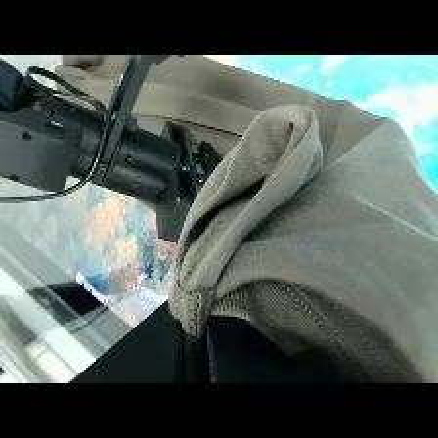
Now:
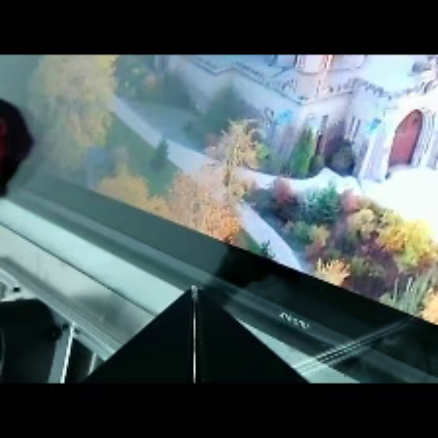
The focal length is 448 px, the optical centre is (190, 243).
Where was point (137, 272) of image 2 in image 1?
[35, 304]
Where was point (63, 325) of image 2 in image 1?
out of view
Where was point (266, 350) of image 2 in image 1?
on the gripper
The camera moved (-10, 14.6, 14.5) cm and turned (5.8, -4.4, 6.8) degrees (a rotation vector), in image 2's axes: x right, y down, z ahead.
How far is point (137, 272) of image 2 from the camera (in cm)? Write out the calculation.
In image 1: (35, 304)
Lens distortion: small
Without the rotation = (35, 304) rotated by (-5.8, 4.4, -6.8) degrees = (81, 365)
Shift in y = 365 - 272 = 93 px
Pixels from centre = 365 - 243 = 122 px
Depth = (focal length * move down - pixels from centre * move ahead) / shift = (448 * 14.6 - 122 * 14.5) / 93 = (6540.8 - 1769) / 93 = 4771.8 / 93 = 51.3 cm
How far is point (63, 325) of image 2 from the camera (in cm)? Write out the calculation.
In image 1: out of view, so can't triangulate
Depth ~ 60.3 cm
